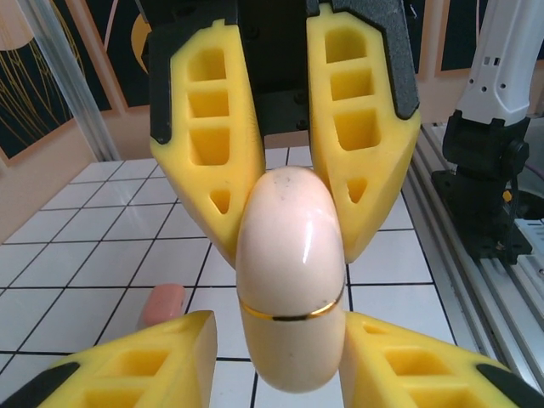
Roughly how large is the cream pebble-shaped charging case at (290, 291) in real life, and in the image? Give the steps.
True span ≈ 5.2 cm
Edges: (290, 167), (290, 392)
Span in the image = 392 − 167 = 225 px
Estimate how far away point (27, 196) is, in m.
0.656
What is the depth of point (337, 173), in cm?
8.1
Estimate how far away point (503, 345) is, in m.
0.327
